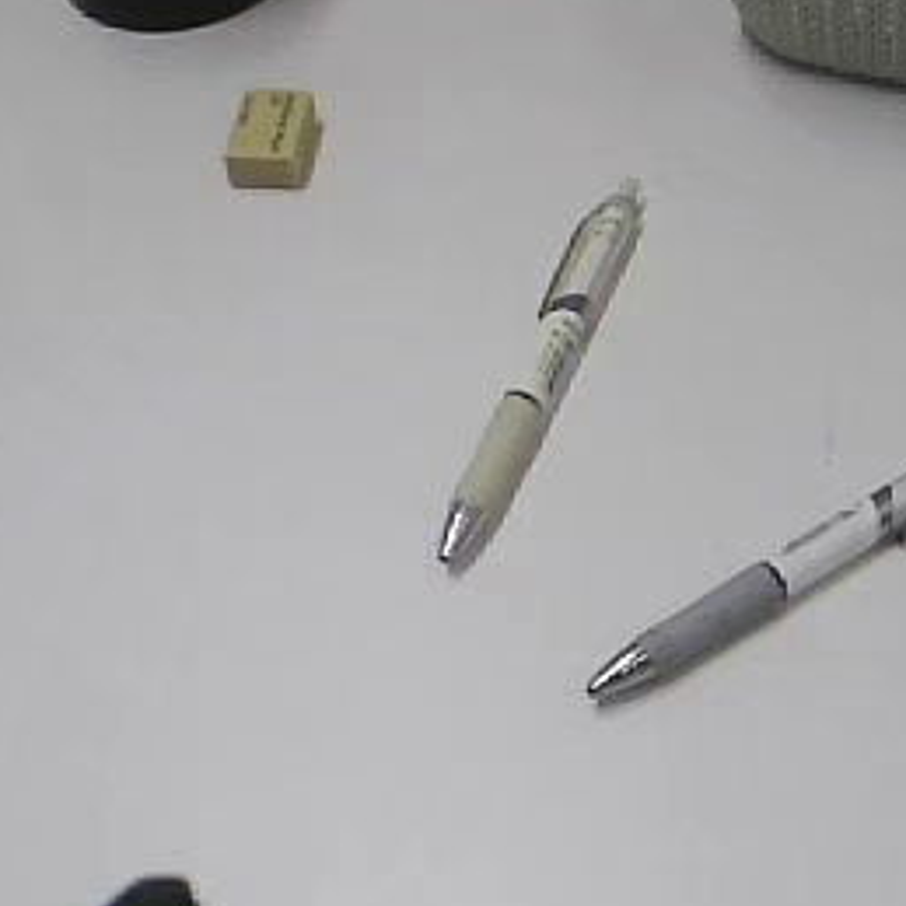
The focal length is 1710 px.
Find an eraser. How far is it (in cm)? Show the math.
Location: (278, 120)
Edges: (229, 139), (320, 139)
Apparent size = 320 - 229 = 91 px
Real size ~ 2.6 cm
Depth = focal length * real size / apparent size = 1710 * 2.6 / 91 = 48.9 cm
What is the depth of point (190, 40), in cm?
54.9
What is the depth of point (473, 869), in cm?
37.0
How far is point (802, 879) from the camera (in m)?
0.36
